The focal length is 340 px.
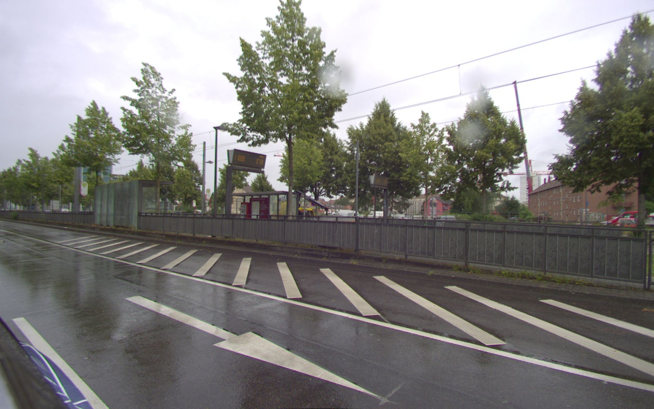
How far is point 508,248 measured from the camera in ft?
22.1

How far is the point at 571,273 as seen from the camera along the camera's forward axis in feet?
19.8

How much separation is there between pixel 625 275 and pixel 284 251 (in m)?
7.98

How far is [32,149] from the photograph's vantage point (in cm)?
3718

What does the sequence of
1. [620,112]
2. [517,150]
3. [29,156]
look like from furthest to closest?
[29,156] > [517,150] > [620,112]

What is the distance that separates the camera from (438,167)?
20210 mm

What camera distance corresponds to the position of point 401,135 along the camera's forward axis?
34.5m

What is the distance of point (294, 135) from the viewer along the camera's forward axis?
1068 centimetres

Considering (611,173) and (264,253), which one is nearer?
(264,253)

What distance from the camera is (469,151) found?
92.9ft

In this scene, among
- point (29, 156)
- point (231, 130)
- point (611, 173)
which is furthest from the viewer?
point (29, 156)

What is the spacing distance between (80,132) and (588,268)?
33638 millimetres

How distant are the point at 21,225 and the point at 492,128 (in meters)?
46.2

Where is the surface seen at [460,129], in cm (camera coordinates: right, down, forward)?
(1234, -643, 3036)

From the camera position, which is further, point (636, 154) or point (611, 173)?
point (611, 173)

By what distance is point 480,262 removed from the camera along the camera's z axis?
7.07 m

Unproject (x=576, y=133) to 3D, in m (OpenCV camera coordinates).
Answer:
(18.30, -4.87, 24.42)

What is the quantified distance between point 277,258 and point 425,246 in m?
4.32

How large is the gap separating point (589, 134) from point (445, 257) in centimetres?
2309

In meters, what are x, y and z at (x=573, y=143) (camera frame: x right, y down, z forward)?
(18.95, -4.38, 25.57)

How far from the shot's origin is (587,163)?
25095mm

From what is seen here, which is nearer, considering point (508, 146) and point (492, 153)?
point (508, 146)

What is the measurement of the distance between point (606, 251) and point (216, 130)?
42.5 feet
